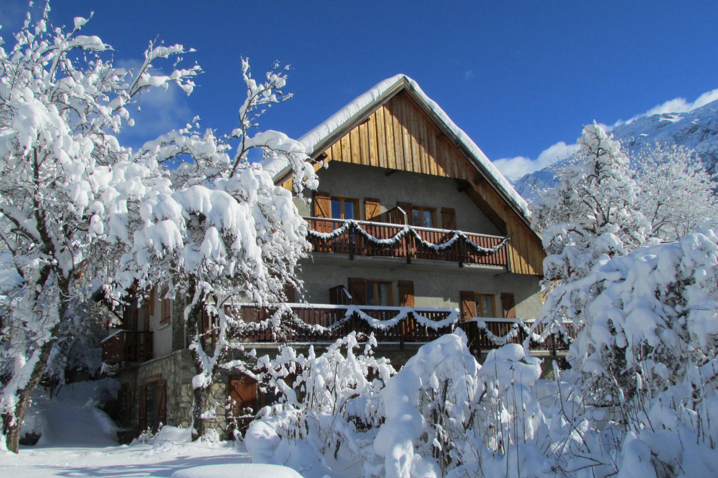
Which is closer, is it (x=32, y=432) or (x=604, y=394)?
(x=604, y=394)

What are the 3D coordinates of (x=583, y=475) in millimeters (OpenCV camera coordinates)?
(1725, 1823, 4543)

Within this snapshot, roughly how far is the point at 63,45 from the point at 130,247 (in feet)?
14.8

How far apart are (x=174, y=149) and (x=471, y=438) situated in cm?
987

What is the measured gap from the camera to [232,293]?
12172 mm

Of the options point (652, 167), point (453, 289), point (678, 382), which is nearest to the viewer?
point (678, 382)

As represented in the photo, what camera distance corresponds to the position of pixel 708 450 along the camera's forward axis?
4328 millimetres

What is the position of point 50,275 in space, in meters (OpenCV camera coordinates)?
(-5.82, 0.68, 11.16)

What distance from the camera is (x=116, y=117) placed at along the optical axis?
12.7 m

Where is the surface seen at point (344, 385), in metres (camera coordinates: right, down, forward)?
(-0.23, 2.31, 9.33)

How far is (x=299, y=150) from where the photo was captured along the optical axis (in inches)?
501

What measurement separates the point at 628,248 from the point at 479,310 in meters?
5.24

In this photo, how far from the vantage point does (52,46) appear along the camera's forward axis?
1166 centimetres

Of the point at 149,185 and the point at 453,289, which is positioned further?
the point at 453,289

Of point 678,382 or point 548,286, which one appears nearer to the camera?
point 678,382

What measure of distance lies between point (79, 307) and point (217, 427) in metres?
8.05

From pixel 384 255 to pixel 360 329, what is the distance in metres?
2.53

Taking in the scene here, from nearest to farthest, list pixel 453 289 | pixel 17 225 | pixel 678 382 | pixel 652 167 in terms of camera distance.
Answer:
pixel 678 382 → pixel 17 225 → pixel 453 289 → pixel 652 167

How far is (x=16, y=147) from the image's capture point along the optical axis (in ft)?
32.0

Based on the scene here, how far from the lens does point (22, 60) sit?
11.3 m

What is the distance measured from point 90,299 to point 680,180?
27764 mm

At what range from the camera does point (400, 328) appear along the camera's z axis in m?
16.4

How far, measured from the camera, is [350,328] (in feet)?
51.3
